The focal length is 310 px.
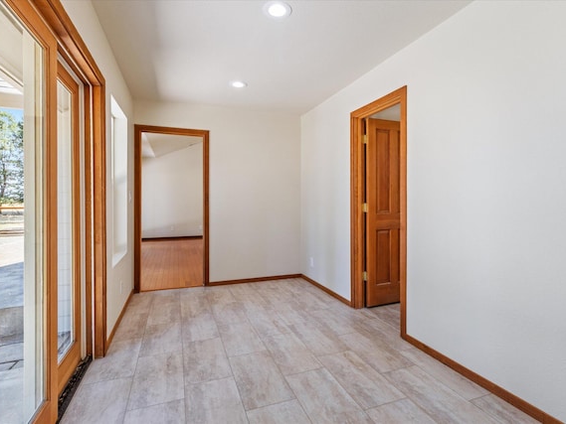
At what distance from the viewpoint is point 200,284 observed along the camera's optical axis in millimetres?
4253

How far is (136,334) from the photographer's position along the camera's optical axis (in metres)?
2.68

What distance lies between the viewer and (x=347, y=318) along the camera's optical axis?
3.01m

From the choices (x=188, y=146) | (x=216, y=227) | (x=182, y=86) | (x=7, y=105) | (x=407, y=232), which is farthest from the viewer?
(x=188, y=146)

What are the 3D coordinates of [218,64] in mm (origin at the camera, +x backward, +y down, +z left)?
(-2838, -1364, 593)

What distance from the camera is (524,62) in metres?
1.63

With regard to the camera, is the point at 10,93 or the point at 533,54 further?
the point at 533,54

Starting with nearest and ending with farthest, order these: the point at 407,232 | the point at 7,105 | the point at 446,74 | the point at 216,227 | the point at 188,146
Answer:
the point at 7,105
the point at 446,74
the point at 407,232
the point at 216,227
the point at 188,146

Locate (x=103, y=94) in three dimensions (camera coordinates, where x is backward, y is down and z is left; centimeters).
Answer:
(-228, -86, 131)

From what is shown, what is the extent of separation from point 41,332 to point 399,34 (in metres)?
2.88

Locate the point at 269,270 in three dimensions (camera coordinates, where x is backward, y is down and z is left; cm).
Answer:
(-442, 85, 20)

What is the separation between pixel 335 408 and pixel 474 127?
1.89 meters

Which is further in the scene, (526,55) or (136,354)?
(136,354)

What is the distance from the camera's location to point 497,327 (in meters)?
1.79

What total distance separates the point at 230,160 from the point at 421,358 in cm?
321

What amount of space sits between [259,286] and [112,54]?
9.85 ft

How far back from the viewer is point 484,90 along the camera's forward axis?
1.85 m

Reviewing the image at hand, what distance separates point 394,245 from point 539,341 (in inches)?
75.7

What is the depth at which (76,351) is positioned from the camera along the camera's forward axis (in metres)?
2.11

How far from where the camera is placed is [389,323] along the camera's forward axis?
2.89 meters

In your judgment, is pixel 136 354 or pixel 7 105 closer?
pixel 7 105

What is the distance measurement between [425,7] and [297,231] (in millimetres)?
3147

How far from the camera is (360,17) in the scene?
207 cm
